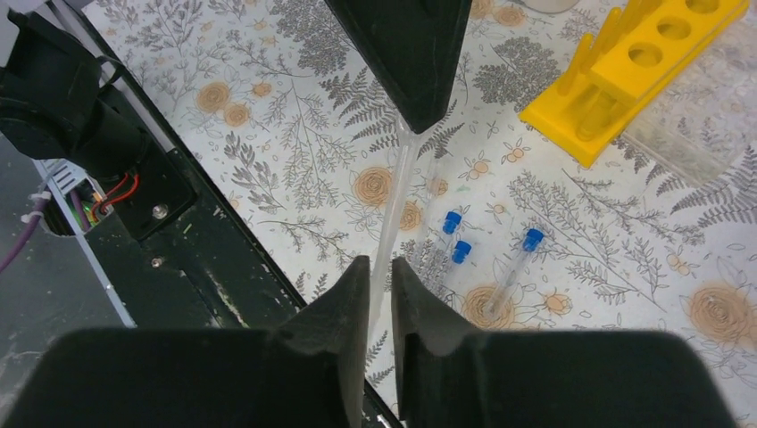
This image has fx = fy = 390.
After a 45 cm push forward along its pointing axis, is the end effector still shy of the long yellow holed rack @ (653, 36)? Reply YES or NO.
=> NO
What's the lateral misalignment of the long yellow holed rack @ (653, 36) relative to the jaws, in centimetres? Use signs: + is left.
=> -19.4
